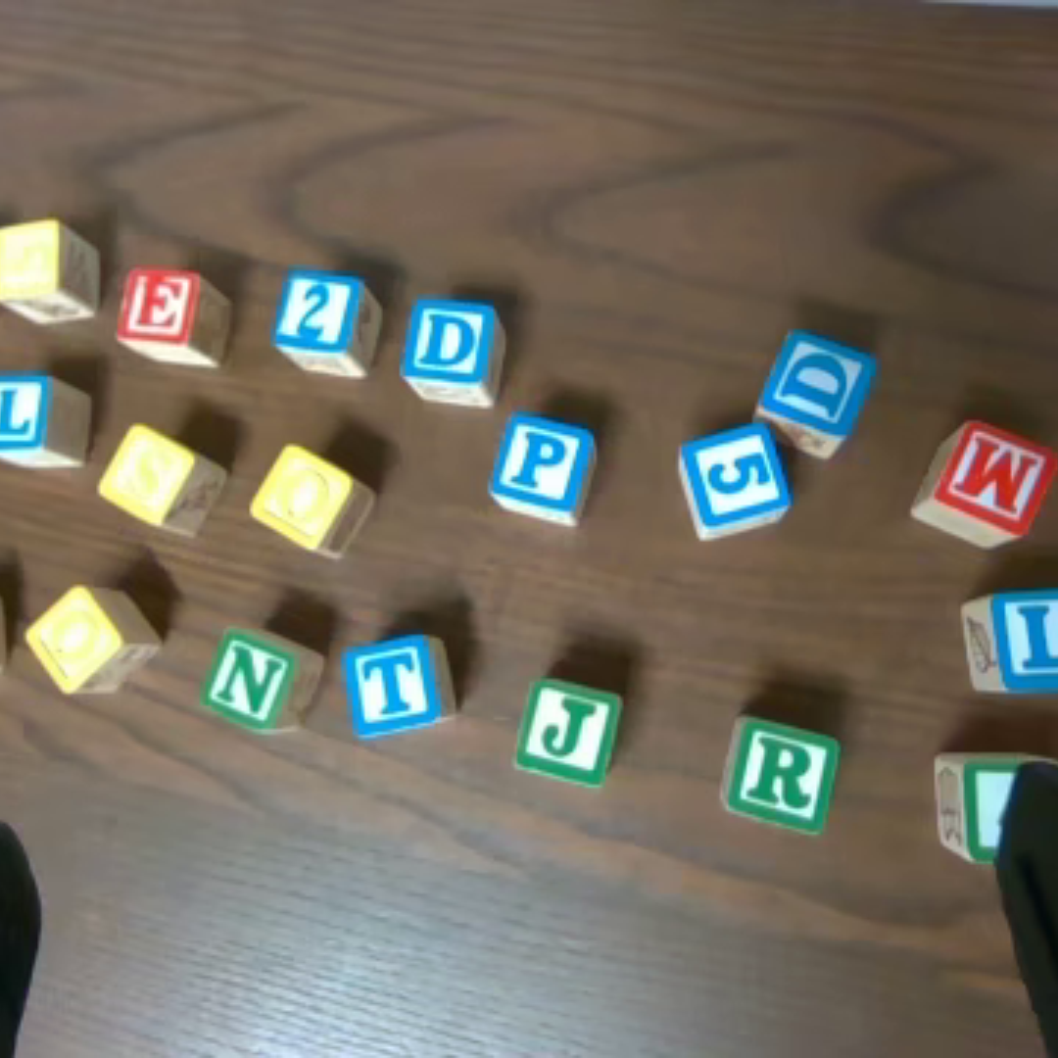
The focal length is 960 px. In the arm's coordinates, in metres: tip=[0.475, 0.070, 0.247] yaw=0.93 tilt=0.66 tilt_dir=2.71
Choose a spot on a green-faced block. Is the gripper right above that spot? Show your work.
Green-faced block: at (568, 724)
Going straight down, the gripper lands at: (597, 777)
Error right in the picture: about -0.009 m
Error up in the picture: about 0.017 m
Picture right, in the arm's axes = (cos(yaw), sin(yaw)) = (cos(0.93), sin(0.93)) = (0.598, 0.802)
Picture up, in the arm's axes = (-sin(yaw), cos(yaw)) = (-0.802, 0.598)
Move = error right * picture right + error up * picture up = -0.009 * (0.598, 0.802) + 0.017 * (-0.802, 0.598) = (-0.019, 0.003) m
Target = tip + move = (0.475, 0.070) + (-0.019, 0.003) = (0.456, 0.073) m
Length of the move = sqrt((-0.019)^2 + 0.003^2) = 0.019 m
Lined up (within 0.02 m)? 0.019 < 0.02, so yes
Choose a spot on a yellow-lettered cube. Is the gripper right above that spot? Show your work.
Yellow-lettered cube: at (312, 501)
Going straight down, the gripper lands at: (597, 777)
Error right in the picture: about -0.099 m
Error up in the picture: about 0.094 m
Picture right, in the arm's axes = (cos(yaw), sin(yaw)) = (cos(0.93), sin(0.93)) = (0.598, 0.802)
Picture up, in the arm's axes = (-sin(yaw), cos(yaw)) = (-0.802, 0.598)
Move = error right * picture right + error up * picture up = -0.099 * (0.598, 0.802) + 0.094 * (-0.802, 0.598) = (-0.135, -0.023) m
Target = tip + move = (0.475, 0.070) + (-0.135, -0.023) = (0.340, 0.047) m
Length of the move = sqrt((-0.135)^2 + (-0.023)^2) = 0.137 m
Lined up (within 0.02 m)? 0.137 >= 0.02, so no
